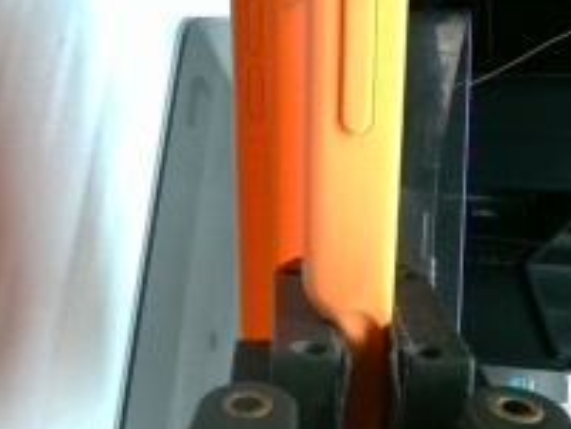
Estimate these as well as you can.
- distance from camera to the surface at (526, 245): 1.90 meters
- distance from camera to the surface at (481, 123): 1.49 meters
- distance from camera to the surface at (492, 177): 1.47 meters
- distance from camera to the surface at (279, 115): 0.12 meters
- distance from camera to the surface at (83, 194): 0.16 meters
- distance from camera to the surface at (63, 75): 0.15 meters
